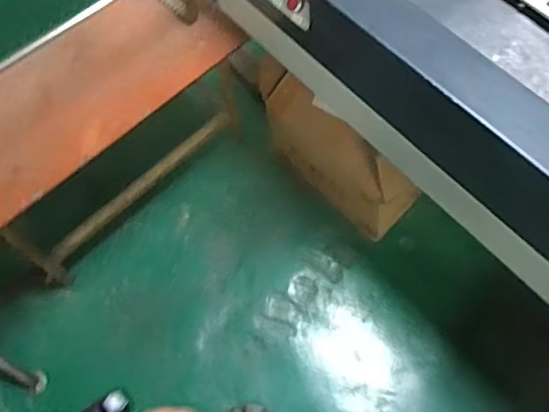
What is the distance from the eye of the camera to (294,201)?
1.64m

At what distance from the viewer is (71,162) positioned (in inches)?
45.30

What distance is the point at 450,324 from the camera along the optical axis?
1.45 metres

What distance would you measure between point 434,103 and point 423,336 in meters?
0.67

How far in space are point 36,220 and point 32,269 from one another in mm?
192

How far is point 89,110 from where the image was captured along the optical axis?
1.18 meters

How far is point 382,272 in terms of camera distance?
1531 mm

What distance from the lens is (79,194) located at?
4.860 feet

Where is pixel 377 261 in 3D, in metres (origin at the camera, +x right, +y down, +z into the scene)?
(0.273, 0.135, 1.540)

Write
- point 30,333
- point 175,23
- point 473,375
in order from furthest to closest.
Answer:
point 30,333, point 473,375, point 175,23

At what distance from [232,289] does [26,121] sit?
0.67 m

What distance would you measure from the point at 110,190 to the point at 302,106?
54.0cm

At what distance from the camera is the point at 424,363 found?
1441 millimetres

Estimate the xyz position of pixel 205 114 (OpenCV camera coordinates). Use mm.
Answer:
(-189, -259, 1606)

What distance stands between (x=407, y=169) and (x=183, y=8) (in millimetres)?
585

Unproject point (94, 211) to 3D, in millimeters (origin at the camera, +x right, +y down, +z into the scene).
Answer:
(-450, 2, 1523)

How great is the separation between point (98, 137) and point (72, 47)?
0.24 metres

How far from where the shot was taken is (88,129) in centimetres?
116.9

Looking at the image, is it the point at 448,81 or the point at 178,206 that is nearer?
the point at 448,81

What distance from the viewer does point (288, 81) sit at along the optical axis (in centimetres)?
137.4

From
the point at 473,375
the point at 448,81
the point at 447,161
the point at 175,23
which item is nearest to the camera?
the point at 448,81

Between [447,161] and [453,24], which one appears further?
[447,161]

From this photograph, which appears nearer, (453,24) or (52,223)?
(453,24)
